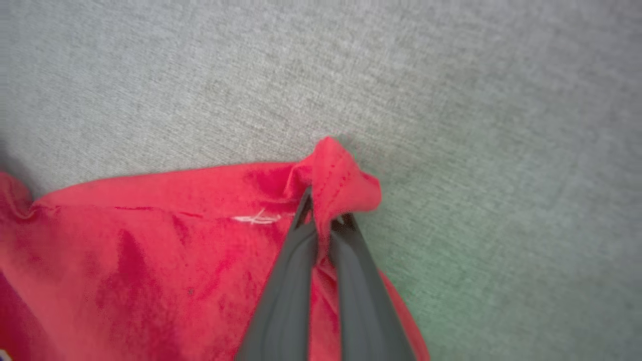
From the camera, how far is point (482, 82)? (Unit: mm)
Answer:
87 millimetres
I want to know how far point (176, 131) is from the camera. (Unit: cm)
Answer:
11.0 centimetres
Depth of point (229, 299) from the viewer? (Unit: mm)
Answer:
105 millimetres
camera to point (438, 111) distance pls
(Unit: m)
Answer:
0.090 metres
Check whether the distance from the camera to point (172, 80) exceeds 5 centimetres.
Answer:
yes
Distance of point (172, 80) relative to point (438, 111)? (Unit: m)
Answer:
0.112 metres
